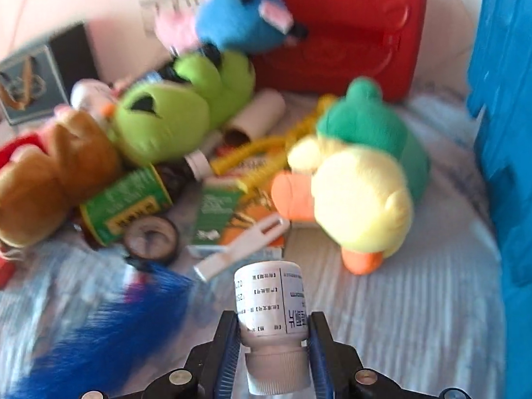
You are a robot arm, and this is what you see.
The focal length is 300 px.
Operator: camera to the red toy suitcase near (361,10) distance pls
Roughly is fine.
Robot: 29 centimeters
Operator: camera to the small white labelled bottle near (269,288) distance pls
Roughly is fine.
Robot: 11 centimeters
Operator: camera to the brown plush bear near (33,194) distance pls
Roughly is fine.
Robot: 22 centimeters
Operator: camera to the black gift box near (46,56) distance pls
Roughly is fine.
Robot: 36 centimeters
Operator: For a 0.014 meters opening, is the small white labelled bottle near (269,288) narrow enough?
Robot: no
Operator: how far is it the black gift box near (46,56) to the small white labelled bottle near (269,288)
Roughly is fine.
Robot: 62 centimeters
